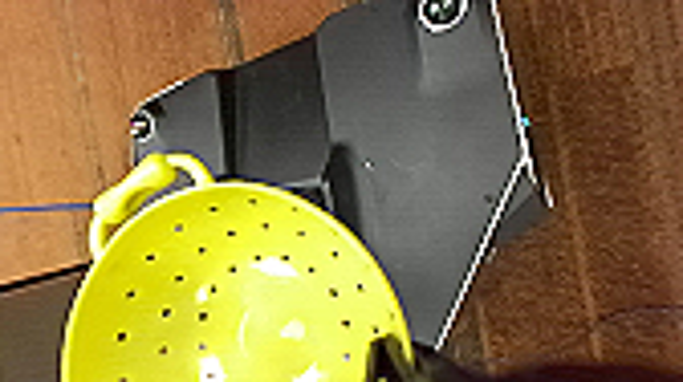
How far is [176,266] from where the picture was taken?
14.2 centimetres

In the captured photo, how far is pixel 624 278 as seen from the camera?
1.957 ft

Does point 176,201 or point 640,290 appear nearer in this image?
point 176,201

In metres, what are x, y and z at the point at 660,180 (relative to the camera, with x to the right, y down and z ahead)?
(0.495, -0.016, 0.567)

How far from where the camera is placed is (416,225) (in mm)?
419

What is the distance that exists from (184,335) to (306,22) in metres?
0.782

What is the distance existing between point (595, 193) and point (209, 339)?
656 millimetres

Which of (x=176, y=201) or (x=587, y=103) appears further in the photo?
(x=587, y=103)

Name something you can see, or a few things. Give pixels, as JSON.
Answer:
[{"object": "loop handle", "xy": [148, 176]}]

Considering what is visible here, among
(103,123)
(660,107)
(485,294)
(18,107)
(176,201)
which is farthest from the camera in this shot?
(18,107)

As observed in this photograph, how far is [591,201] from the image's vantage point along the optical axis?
0.605 metres

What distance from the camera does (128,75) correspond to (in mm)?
1046

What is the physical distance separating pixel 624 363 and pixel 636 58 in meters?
0.483

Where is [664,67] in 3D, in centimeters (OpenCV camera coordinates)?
(48.9, -18.8, 55.3)

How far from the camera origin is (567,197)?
0.618 metres

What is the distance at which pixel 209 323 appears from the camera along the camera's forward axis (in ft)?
0.490

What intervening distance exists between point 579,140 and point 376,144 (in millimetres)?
385

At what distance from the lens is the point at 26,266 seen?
4.411ft
